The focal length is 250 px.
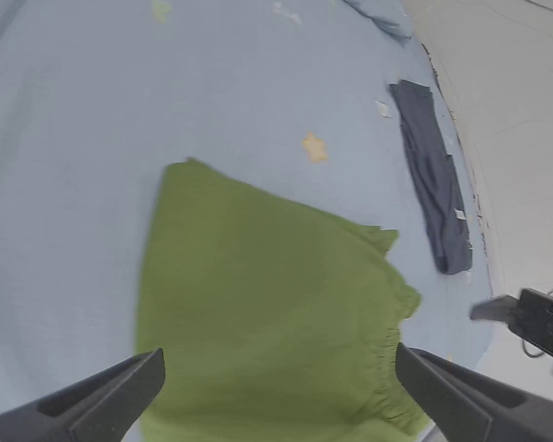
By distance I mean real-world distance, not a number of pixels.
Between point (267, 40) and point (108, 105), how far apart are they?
218mm

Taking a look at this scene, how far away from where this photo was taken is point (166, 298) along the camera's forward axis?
0.15 m

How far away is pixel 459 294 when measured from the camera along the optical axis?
443 mm

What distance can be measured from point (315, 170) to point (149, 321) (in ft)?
0.69

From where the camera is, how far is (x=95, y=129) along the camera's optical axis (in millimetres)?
151

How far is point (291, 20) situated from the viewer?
32.6 cm

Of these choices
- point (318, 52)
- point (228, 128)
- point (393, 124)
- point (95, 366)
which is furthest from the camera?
point (393, 124)

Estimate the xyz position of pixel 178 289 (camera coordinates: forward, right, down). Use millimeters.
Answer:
(151, -62, 43)

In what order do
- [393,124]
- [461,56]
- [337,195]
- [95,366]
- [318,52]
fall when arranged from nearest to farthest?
[95,366], [337,195], [318,52], [393,124], [461,56]

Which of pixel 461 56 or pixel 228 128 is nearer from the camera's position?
pixel 228 128

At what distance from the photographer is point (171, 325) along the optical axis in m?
0.14

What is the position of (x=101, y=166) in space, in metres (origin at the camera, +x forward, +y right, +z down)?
(0.150, -0.119, -0.038)

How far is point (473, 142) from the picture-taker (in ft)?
2.33

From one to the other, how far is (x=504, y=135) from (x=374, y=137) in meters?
0.66

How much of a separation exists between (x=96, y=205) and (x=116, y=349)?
0.09 metres

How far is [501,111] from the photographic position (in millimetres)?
621

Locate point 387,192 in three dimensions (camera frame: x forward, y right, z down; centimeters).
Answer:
(34.6, 16.0, -4.2)

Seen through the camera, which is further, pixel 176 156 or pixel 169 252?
pixel 176 156

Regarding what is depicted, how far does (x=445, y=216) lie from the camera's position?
1.411 ft

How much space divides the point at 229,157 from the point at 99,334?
0.540ft

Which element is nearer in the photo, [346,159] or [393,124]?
[346,159]

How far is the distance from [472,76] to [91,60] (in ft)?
3.58

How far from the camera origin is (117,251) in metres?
0.15
